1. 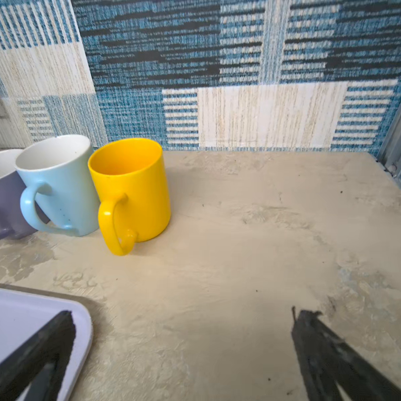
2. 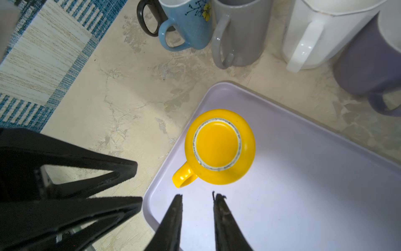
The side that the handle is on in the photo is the right.
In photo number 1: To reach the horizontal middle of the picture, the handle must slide right.
